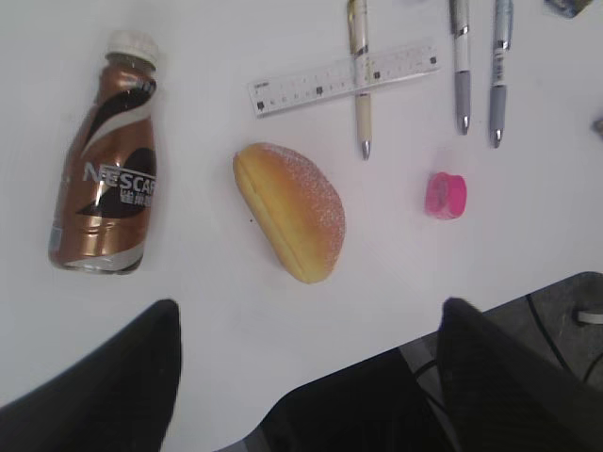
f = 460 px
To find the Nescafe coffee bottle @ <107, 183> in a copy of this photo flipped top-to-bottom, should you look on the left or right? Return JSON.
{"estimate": "left"}

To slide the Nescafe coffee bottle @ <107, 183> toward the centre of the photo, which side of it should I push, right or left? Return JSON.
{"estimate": "left"}

